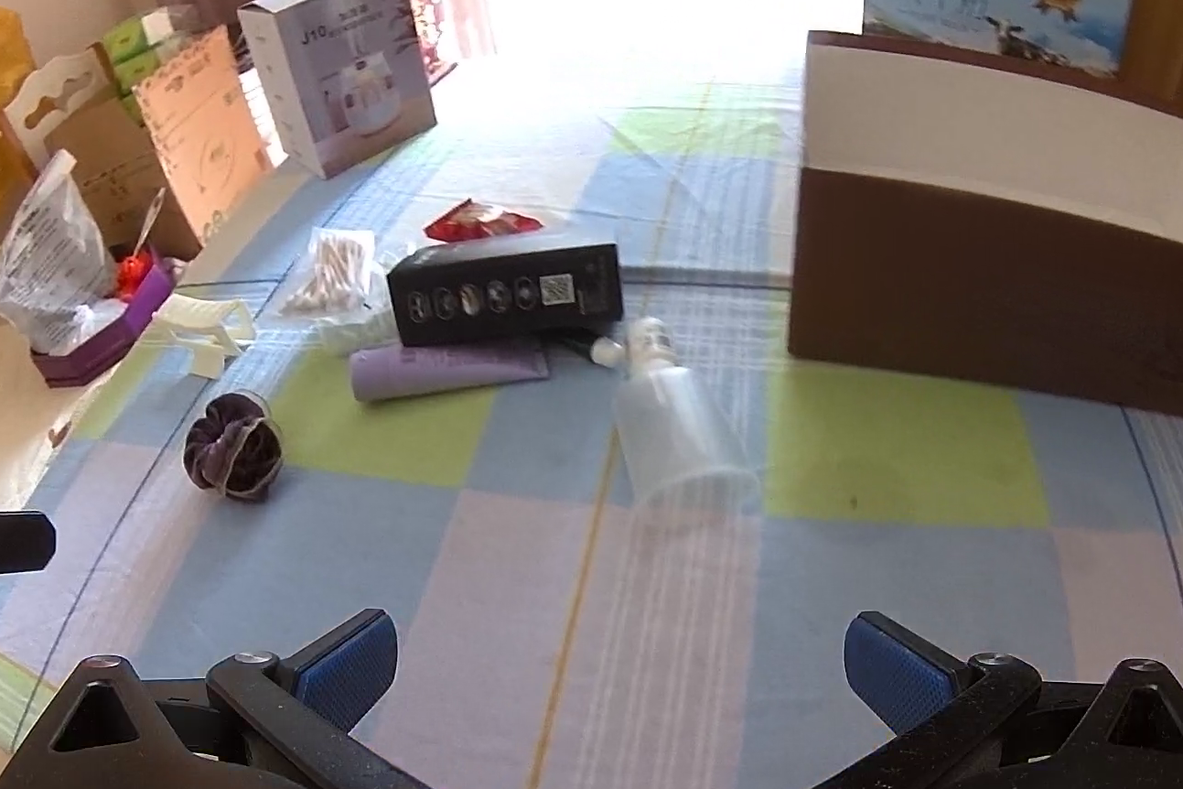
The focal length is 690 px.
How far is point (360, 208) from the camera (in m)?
0.542
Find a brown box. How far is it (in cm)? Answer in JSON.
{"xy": [1001, 221], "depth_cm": 27.3}
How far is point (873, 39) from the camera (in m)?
0.425
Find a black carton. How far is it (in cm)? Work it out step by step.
Pixel: (523, 283)
Endpoints: (391, 298), (620, 274)
Apparent size = sqrt((620 - 391)**2 + (298 - 274)**2) = 230 px
True size ~ 12.8 cm
Distance = focal length * true size / apparent size = 690 * 12.8 / 230 = 38.4 cm
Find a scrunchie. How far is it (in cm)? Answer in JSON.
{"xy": [234, 452], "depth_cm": 31.6}
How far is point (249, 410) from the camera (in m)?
0.341
